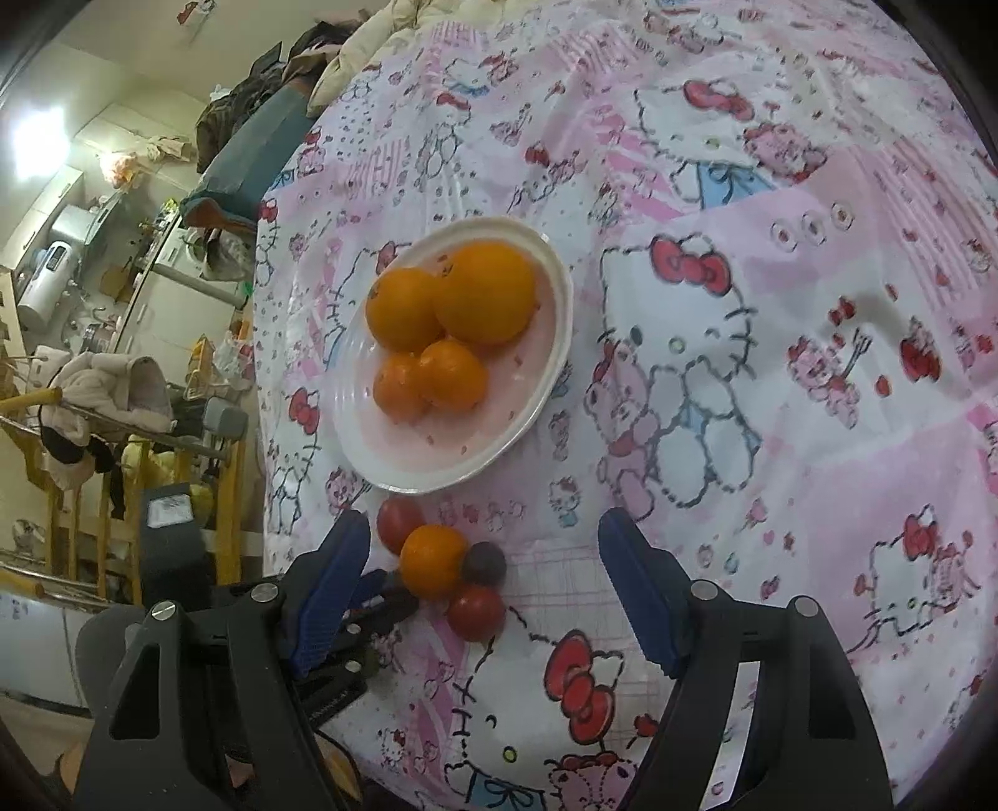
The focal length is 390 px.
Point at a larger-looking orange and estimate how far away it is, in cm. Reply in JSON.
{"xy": [483, 294], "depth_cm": 20.2}
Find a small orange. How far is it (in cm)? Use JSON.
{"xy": [403, 322], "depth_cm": 24.4}
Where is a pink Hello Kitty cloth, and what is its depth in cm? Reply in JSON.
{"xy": [764, 195], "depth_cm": 14.4}
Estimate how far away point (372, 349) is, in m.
0.299
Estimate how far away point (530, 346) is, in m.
0.225
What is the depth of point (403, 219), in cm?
33.4
